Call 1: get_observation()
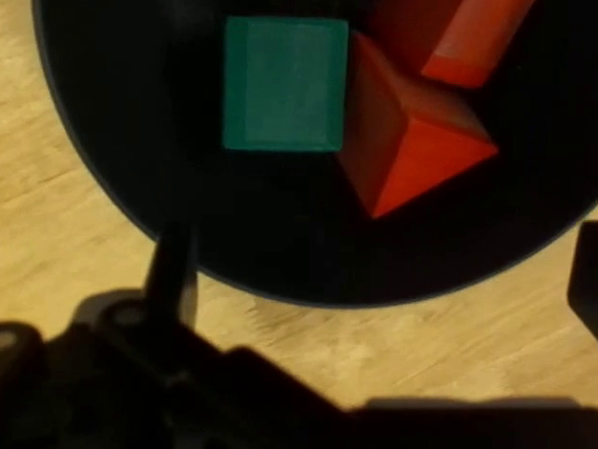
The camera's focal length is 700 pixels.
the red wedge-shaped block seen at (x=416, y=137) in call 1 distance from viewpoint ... 202 mm
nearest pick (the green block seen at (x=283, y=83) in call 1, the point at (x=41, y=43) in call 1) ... The point at (x=41, y=43) in call 1
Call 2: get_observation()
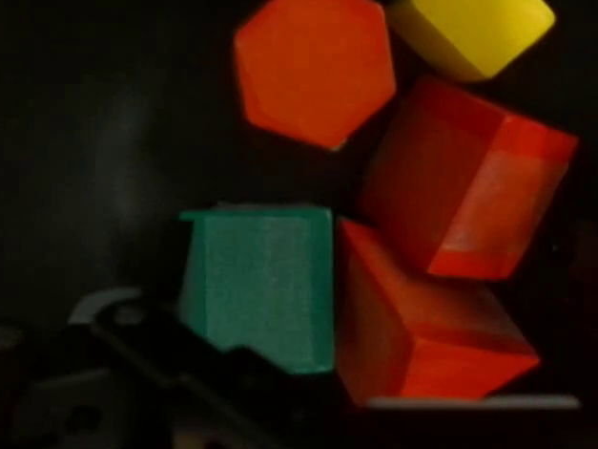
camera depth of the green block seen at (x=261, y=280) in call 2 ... 166 mm
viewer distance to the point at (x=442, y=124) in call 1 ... 205 mm
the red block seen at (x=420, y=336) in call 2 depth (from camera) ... 148 mm
